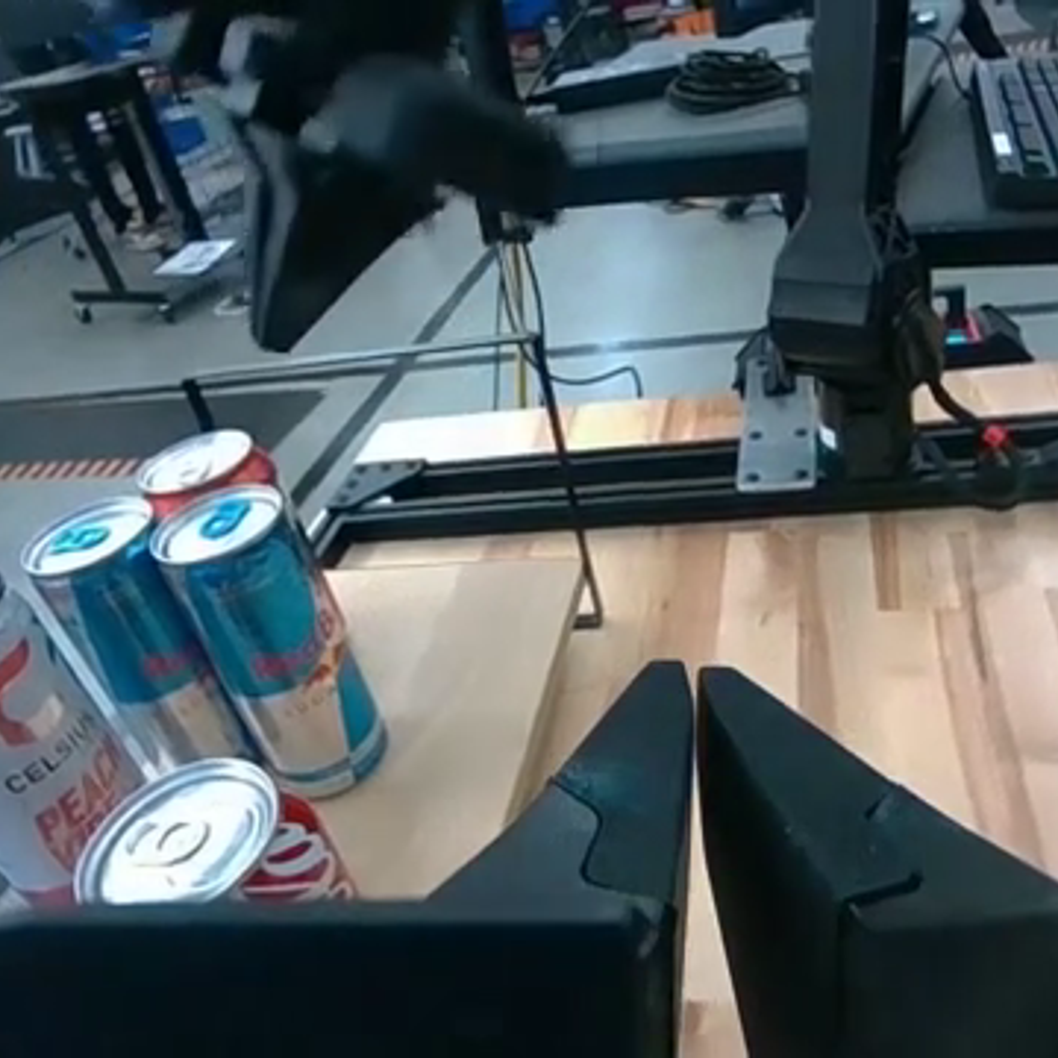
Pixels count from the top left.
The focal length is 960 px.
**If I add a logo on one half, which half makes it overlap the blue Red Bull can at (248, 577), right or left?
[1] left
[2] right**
[1]

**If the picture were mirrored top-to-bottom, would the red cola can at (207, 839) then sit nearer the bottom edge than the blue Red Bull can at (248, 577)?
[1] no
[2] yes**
[1]

